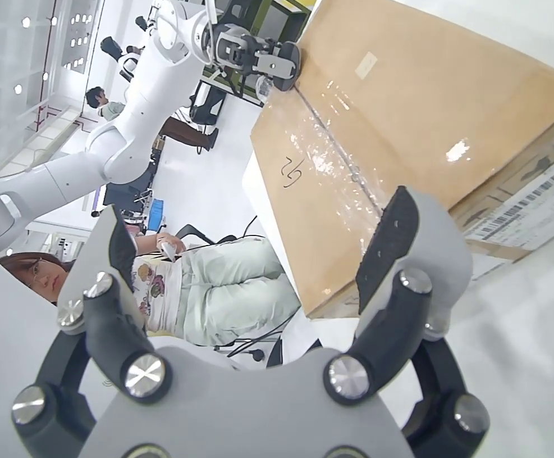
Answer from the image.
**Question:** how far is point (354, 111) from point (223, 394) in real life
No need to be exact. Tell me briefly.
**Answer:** The distance is about 23 cm.

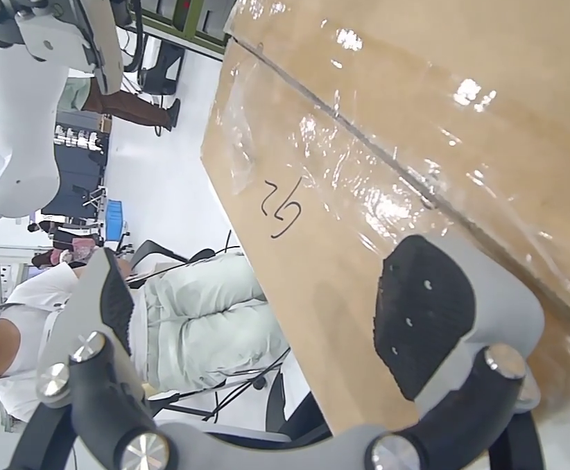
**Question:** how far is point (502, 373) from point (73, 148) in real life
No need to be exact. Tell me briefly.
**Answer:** The distance is about 612 cm.

